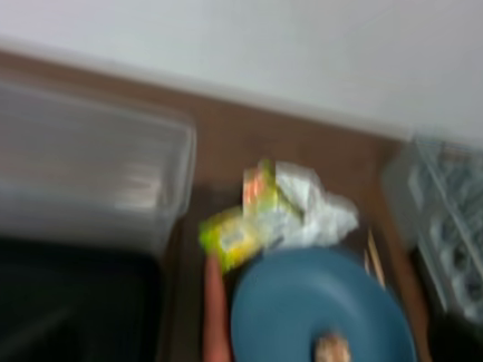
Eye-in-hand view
Prompt: Determine if the end effector, advanced 7.4cm along its pointing direction, would still be short of the carrot. Write 1 for yes and 0 for no.
Response: 1

Prompt: the large dark blue dish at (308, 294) less than 74cm from the end effector fingertips
Write 1 for yes and 0 for no.
Response: 1

Prompt: how far left or right do the fingers have to go to be in line with the carrot
Response: Estimate: 4.0cm left.

